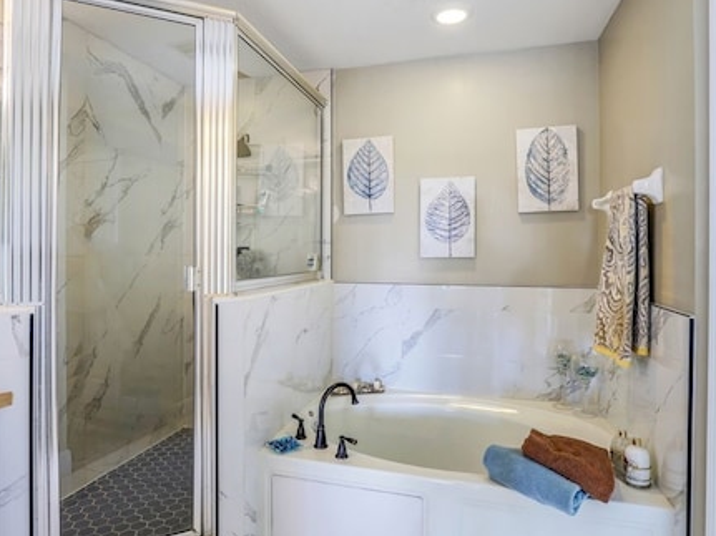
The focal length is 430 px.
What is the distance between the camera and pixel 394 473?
181 centimetres

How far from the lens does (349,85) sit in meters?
2.80

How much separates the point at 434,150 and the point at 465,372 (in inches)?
54.5

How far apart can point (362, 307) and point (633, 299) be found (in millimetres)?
1505

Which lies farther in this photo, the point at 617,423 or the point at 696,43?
the point at 617,423

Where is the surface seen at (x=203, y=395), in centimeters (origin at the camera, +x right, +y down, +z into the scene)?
(-65, 53, 179)

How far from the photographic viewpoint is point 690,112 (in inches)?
56.4

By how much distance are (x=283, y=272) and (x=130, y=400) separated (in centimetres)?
113

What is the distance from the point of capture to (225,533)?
1.79 metres

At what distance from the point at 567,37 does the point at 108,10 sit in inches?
90.2

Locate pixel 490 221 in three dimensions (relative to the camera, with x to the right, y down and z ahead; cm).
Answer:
(80, -28, 261)

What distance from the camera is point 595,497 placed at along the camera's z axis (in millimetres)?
1589

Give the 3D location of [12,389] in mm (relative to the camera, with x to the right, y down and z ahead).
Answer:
(-1171, 408, 1421)

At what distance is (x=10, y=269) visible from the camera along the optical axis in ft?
4.85

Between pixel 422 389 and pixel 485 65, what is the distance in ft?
6.60

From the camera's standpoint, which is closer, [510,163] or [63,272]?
[63,272]

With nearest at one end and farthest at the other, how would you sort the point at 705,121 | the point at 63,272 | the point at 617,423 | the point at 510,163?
1. the point at 705,121
2. the point at 63,272
3. the point at 617,423
4. the point at 510,163

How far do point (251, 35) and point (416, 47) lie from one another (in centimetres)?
103

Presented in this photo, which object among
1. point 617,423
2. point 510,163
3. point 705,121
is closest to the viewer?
point 705,121

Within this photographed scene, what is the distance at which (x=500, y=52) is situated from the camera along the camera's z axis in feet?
8.42

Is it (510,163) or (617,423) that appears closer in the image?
(617,423)

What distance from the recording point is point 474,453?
244cm

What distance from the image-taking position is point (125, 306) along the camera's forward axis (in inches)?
92.3
